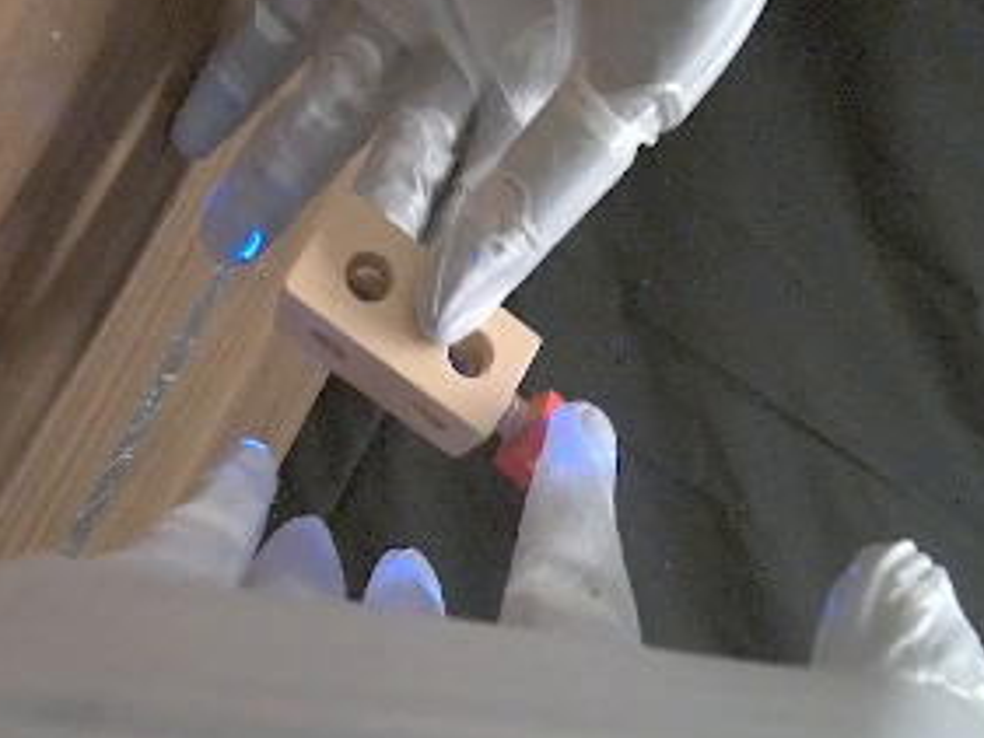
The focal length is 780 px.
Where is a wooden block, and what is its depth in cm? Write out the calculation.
Pixel: (442, 389)
Opposite edges: (304, 252), (505, 410)
Apparent size = sqrt((505 - 304)^2 + (410 - 252)^2) = 256 px
True size: about 6.2 cm
Distance from the camera = focal length * true size / apparent size = 780 * 6.2 / 256 = 18.9 cm
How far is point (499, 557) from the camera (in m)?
0.603
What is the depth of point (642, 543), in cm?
62.1
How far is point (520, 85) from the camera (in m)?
0.205
